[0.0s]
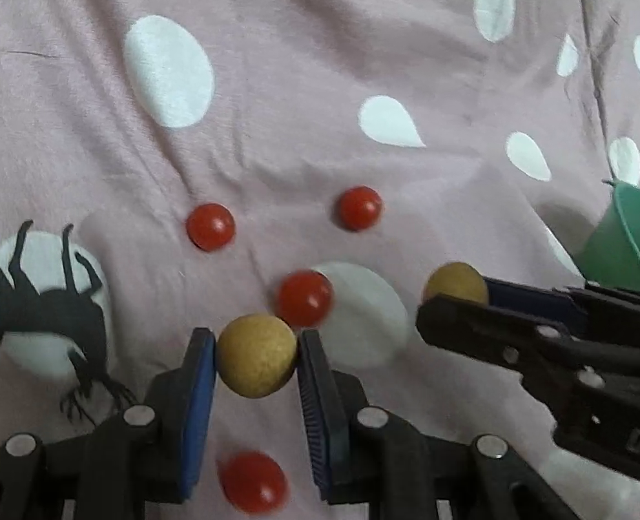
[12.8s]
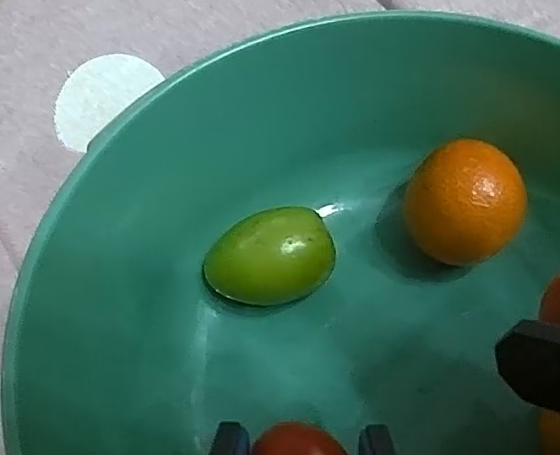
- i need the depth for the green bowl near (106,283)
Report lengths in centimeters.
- 14.1 centimeters
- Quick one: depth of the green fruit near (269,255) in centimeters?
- 17.1 centimeters
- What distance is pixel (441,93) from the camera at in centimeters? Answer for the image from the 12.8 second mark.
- 17.4 centimeters
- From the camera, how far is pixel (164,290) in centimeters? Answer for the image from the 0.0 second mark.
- 17.4 centimeters
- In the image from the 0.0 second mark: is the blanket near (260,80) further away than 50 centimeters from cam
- no
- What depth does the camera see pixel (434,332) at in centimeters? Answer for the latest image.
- 17.3 centimeters
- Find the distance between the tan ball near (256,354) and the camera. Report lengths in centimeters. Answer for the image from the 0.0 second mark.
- 10.5 centimeters
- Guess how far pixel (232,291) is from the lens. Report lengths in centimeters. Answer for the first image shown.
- 21.7 centimeters
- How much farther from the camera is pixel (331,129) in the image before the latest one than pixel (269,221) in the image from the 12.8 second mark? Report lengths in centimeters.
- 10.6 centimeters
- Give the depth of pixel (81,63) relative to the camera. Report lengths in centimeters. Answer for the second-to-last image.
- 17.0 centimeters
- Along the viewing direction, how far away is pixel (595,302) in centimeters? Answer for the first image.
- 13.3 centimeters
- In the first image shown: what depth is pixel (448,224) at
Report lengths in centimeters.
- 28.7 centimeters
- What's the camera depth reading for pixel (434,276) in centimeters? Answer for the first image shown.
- 14.2 centimeters
